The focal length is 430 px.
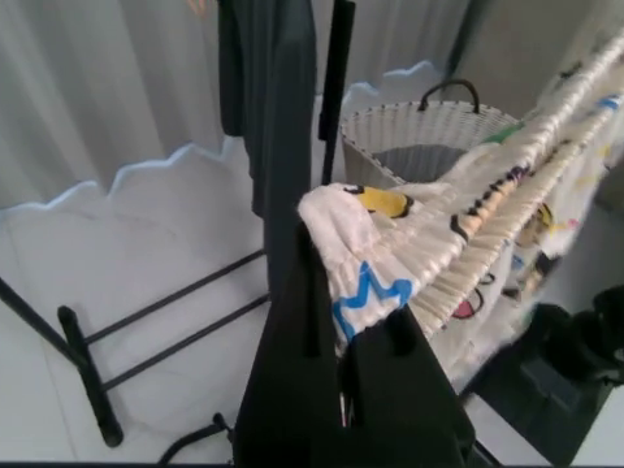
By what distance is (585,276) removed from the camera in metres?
1.365

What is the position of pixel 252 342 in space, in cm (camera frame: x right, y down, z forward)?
(-15.9, 29.0, 112.1)

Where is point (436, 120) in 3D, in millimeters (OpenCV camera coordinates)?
(324, -299, 1132)

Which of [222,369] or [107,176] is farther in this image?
[107,176]

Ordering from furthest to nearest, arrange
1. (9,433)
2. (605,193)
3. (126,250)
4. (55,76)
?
(605,193) → (126,250) → (55,76) → (9,433)

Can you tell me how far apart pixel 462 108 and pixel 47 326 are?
3.550 feet

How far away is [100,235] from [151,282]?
0.258m

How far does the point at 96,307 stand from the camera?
3.775 ft

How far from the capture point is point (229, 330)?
3.743 feet

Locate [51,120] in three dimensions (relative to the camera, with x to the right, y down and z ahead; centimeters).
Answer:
(-76.9, -33.6, 120.3)

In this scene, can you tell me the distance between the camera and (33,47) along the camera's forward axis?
1.027m

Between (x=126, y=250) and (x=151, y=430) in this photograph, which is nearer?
(x=151, y=430)

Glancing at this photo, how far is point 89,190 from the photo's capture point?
1.406m

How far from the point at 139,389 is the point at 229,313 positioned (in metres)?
0.294

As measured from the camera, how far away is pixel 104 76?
1.200 metres

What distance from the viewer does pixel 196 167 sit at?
59.66 inches

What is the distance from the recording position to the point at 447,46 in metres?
1.997

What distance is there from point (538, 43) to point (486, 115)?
69.4 cm

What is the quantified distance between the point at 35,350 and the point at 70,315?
11.9 centimetres

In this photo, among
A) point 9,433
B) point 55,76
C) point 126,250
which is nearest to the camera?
point 9,433

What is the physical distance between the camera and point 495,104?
68.49 inches

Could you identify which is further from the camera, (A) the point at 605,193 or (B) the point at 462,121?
(A) the point at 605,193

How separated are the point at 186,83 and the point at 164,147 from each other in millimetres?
251
